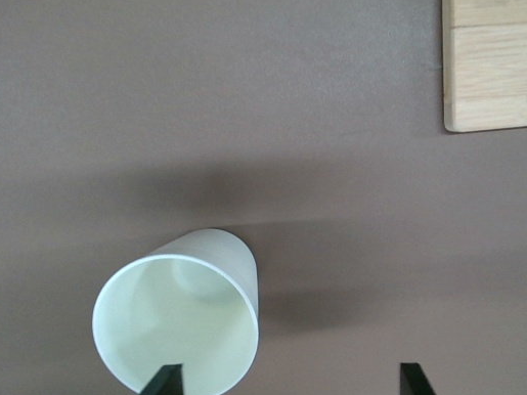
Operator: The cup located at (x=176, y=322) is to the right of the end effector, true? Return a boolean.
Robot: false
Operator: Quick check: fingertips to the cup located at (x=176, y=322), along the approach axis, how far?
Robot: That'd be 60 mm.
